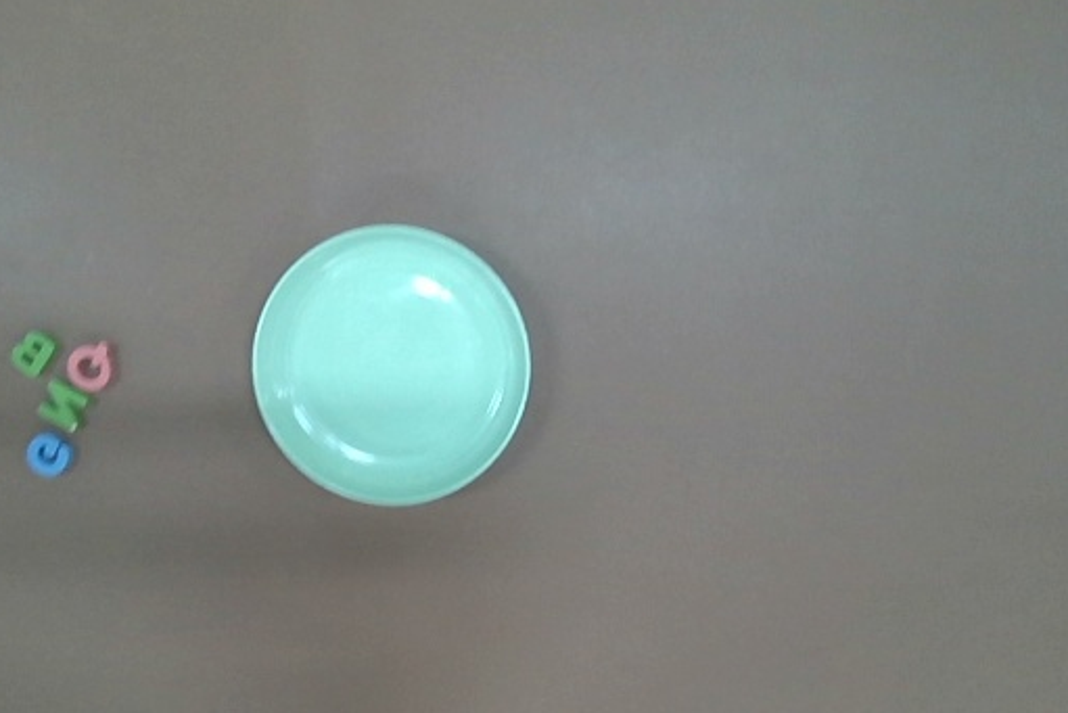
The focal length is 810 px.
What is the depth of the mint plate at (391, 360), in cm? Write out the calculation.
Physical span ≈ 20.1 cm
Edges: (374, 505), (409, 227)
Apparent span = √((409 − 374)² + (505 − 227)²) = 280 px
Depth = focal length × physical span / apparent span = 810 × 20.1 / 280 = 58.1 cm
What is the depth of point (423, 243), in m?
0.571
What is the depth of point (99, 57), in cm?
56.3
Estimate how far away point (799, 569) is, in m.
0.631
